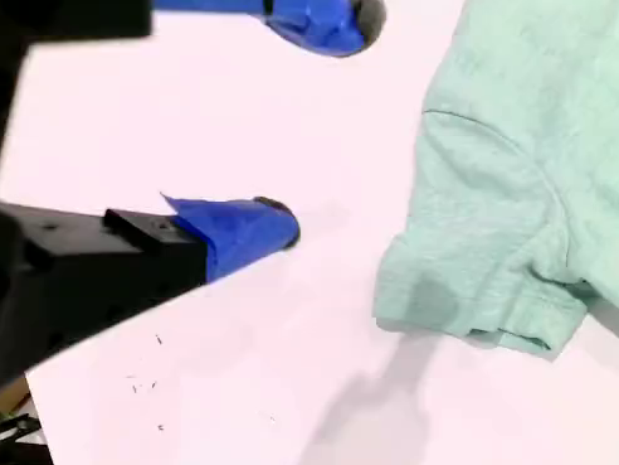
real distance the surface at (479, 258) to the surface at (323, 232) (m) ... 0.075
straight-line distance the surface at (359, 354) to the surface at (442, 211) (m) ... 0.064
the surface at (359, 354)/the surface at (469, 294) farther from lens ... surface at (359, 354)
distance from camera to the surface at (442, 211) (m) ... 0.181
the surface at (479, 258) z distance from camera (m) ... 0.167
